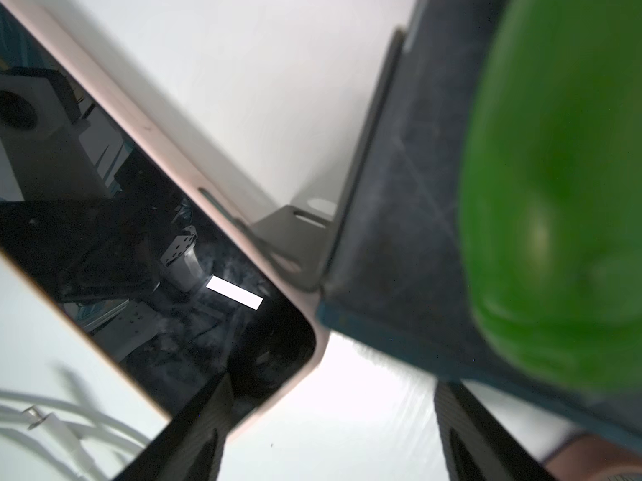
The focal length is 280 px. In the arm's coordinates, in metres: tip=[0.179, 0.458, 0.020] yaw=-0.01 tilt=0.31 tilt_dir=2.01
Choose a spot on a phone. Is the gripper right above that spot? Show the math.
Phone: at (25, 185)
Where the gripper would land: (337, 369)
Offset right in the image ≈ -0.111 m
Offset up in the image ≈ 0.061 m
Image right, in the arm's axes = (cos(yaw), sin(yaw)) = (cos(-0.01), sin(-0.01)) = (1.000, -0.010)
Image up, in the arm's axes = (-sin(yaw), cos(yaw)) = (0.010, 1.000)
Move = offset right × image right + offset up × image up = -0.111 × (1.000, -0.010) + 0.061 × (0.010, 1.000) = (-0.110, 0.062) m
Target = tip + move = (0.179, 0.458) + (-0.110, 0.062) = (0.069, 0.520) m
Length of the move = √((-0.110)² + 0.062²) = 0.126 m
Lined up (within 0.02 m)? 0.126 ≥ 0.02, so no
